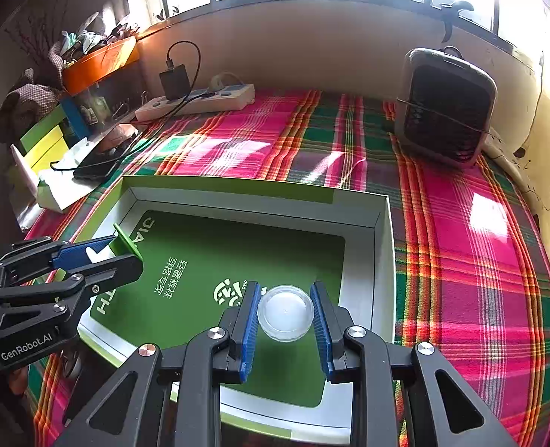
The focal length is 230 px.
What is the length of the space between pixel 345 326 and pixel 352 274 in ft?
0.222

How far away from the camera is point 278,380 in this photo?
4.24 inches

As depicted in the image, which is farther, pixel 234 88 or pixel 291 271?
pixel 234 88

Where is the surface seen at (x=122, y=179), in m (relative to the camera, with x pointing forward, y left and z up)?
(0.194, 0.156, 0.046)

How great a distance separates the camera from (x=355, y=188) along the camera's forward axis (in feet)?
0.665

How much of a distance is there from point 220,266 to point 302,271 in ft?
0.191

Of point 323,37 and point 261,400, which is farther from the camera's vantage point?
point 323,37

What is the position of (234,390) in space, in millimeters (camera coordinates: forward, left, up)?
(105, 24, -95)

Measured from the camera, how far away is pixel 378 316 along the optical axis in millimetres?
118

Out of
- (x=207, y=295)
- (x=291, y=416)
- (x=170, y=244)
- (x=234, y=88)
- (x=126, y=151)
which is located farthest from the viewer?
(x=234, y=88)

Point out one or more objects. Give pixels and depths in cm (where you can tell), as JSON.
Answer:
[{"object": "small clear round lid", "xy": [285, 312]}, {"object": "small heater", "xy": [445, 107], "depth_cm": 17.3}]

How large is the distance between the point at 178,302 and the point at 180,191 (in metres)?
0.097

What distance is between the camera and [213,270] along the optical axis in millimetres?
158

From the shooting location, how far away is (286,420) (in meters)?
0.092

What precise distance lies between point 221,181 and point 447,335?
19.9cm

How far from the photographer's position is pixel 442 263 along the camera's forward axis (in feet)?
0.470

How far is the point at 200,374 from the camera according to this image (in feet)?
0.186

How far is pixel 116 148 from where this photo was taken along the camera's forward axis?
293 mm
